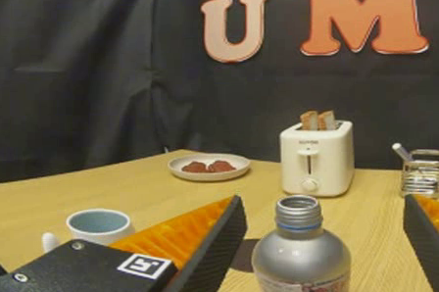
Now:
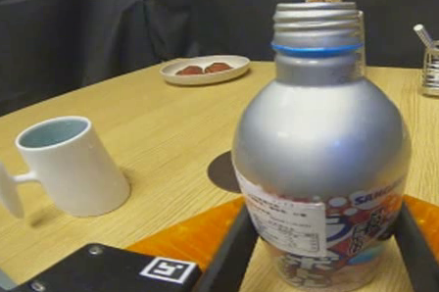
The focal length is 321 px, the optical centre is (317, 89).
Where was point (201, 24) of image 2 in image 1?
[204, 118]
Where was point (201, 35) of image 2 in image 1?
[203, 128]
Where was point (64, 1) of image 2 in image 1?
[77, 79]
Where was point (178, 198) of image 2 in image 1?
hidden
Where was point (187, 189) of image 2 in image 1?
hidden
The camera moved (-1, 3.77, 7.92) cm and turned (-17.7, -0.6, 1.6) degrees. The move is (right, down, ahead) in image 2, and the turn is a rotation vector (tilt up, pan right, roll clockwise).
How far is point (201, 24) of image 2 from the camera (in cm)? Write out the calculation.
In image 1: (204, 118)
Lens distortion: too large to triangulate
Depth ~ 104.2 cm
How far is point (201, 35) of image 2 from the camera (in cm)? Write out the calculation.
In image 1: (203, 128)
Lens distortion: too large to triangulate
Depth ~ 105.8 cm
